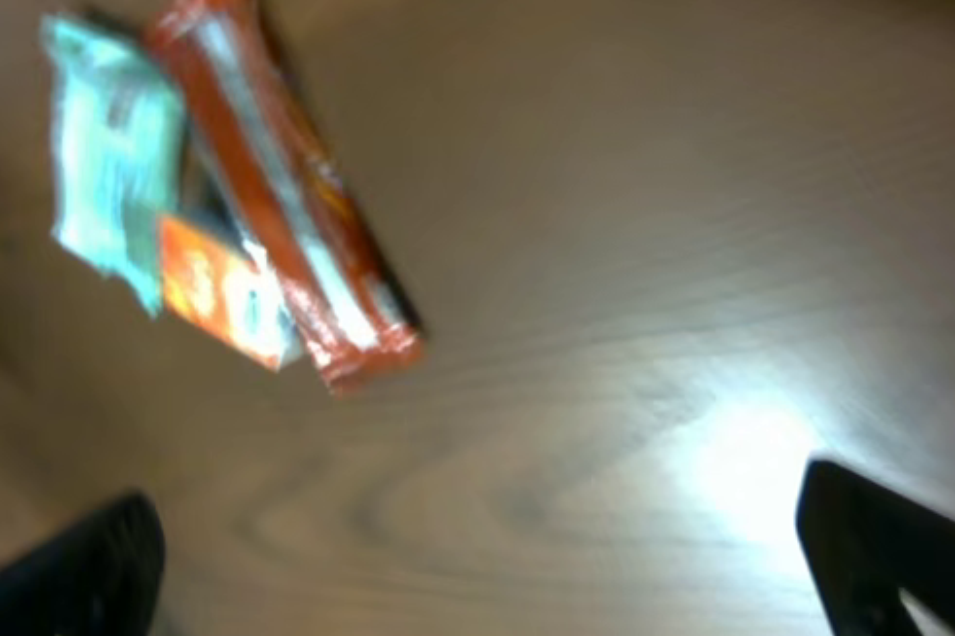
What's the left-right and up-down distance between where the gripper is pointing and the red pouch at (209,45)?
113 mm left, then 57 mm up.
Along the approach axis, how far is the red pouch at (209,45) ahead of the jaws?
225 mm.
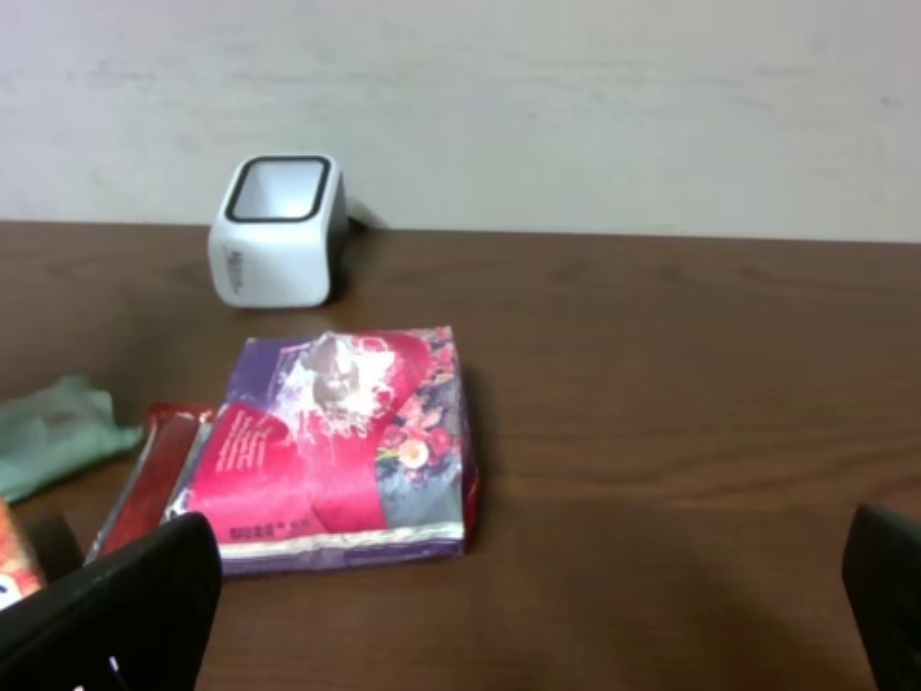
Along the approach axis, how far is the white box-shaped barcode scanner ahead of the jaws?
368 mm.
